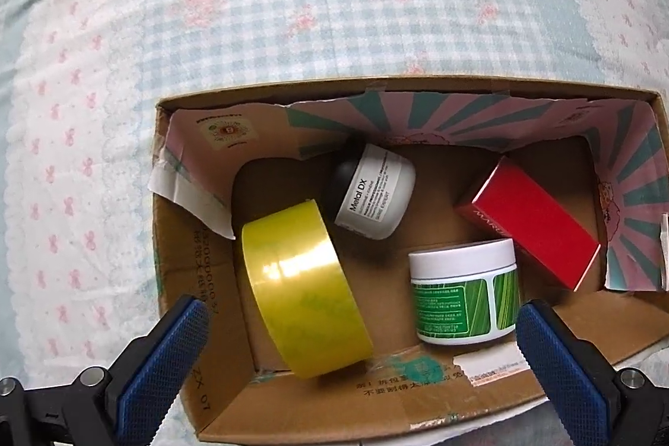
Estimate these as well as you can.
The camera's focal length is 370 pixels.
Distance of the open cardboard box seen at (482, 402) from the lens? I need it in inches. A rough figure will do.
Somewhere near 6 in.
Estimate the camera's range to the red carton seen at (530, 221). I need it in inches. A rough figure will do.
The camera is 9 in from the red carton seen at (530, 221).
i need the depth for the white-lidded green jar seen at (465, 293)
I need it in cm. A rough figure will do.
I'd say 21 cm.
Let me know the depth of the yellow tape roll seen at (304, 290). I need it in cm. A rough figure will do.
It's 17 cm away.
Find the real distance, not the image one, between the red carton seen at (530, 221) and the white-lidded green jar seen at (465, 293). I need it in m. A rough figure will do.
They're about 0.07 m apart.
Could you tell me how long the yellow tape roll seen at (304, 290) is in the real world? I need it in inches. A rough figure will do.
Roughly 4 in.
